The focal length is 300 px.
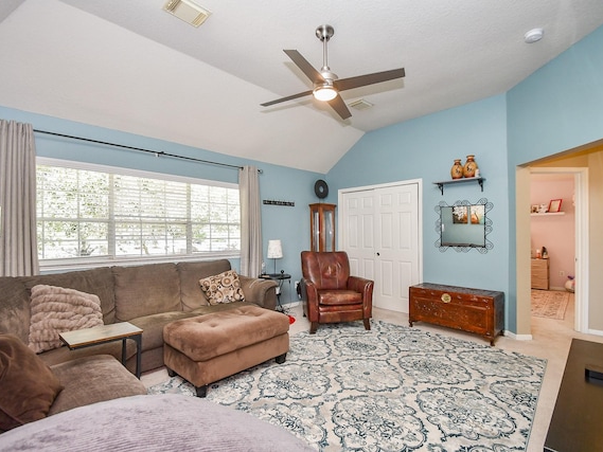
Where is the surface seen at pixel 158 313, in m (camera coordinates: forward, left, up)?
(3.16, 1.47, -0.91)

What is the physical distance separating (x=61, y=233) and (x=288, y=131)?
302 centimetres

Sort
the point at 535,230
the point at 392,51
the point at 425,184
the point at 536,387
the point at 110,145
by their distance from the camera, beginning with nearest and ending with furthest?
the point at 536,387 → the point at 392,51 → the point at 110,145 → the point at 425,184 → the point at 535,230

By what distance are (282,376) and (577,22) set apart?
3817mm

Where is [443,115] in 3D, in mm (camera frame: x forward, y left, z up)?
(4217, -2036, 1576)

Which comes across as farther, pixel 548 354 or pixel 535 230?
pixel 535 230

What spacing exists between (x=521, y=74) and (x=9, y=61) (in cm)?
489

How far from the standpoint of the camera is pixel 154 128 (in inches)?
142

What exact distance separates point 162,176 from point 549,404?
4324 mm

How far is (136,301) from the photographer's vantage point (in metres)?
3.11

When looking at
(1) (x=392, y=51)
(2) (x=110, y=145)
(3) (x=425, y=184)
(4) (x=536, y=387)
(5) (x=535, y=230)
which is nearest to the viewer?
(4) (x=536, y=387)

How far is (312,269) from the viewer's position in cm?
432

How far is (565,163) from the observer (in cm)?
371

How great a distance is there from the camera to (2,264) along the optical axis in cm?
269

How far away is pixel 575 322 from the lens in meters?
3.66

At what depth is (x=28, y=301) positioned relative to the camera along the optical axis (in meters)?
2.46

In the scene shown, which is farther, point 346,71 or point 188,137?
point 188,137

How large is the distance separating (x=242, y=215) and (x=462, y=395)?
11.1 ft

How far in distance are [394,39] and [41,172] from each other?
3551 mm

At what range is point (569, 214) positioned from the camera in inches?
249

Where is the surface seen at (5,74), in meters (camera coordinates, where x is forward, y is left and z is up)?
(2.65, 2.51, 1.29)

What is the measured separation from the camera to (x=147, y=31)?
8.55 ft
